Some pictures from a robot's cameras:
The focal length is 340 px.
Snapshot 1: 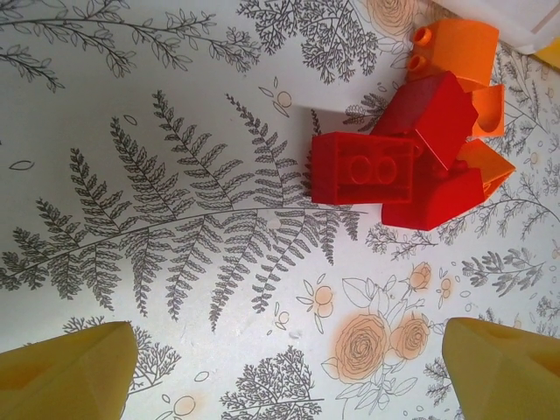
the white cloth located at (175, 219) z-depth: 140 millimetres
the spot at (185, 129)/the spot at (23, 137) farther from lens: the spot at (185, 129)
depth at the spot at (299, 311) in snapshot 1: 172 millimetres
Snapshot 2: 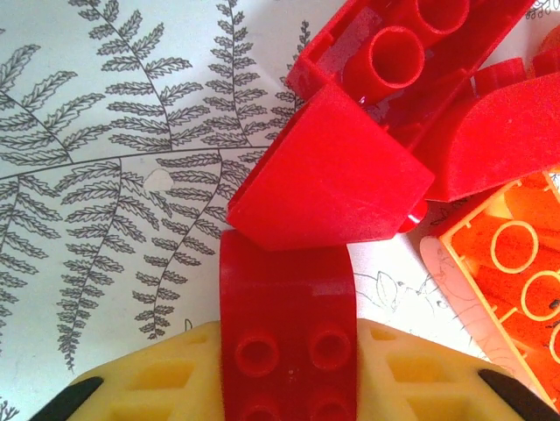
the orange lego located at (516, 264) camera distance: 84 millimetres
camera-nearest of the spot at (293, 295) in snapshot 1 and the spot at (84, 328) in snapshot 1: the spot at (84, 328) in snapshot 1
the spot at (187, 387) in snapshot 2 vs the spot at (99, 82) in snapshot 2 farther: the spot at (99, 82) in snapshot 2
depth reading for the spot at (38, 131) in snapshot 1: 116 millimetres
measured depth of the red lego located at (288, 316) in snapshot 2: 77 millimetres
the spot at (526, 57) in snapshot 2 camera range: 102 millimetres
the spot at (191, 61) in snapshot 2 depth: 87 millimetres
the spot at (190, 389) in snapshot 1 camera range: 148 millimetres
